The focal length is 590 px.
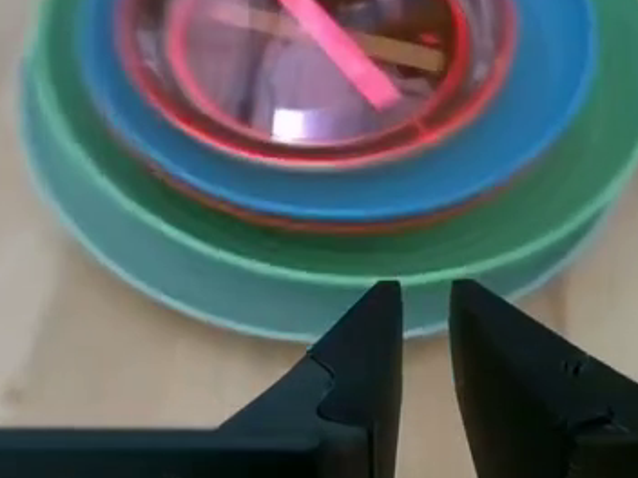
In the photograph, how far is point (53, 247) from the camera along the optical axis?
0.729ft

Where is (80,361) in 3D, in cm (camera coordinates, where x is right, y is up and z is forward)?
(-7.8, -4.0, 20.1)

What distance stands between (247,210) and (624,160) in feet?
0.448

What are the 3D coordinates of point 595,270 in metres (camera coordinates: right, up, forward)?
(0.110, -0.013, 0.224)

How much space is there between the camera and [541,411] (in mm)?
62

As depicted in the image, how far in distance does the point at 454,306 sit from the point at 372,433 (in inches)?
1.40

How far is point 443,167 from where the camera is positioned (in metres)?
0.201

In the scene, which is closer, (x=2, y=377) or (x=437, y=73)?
(x=2, y=377)

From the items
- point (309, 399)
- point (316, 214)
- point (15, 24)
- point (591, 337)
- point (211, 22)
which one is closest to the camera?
point (309, 399)

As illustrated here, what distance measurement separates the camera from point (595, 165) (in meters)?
0.207

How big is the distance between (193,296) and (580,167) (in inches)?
5.75

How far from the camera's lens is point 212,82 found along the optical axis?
22.9 cm

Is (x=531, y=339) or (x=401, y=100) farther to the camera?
(x=401, y=100)

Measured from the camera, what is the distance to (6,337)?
205 mm

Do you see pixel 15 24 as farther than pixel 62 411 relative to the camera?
Yes

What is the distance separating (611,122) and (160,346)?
7.30 inches

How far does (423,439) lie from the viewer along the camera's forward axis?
18.9 cm

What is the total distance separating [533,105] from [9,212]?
0.656 feet

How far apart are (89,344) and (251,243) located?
0.065 metres

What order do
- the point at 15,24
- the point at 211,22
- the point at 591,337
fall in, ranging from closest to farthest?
the point at 591,337 < the point at 211,22 < the point at 15,24

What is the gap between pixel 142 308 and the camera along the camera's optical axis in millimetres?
210

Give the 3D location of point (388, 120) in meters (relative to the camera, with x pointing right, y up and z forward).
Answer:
(0.027, 0.045, 0.222)

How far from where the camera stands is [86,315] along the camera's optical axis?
0.209 meters
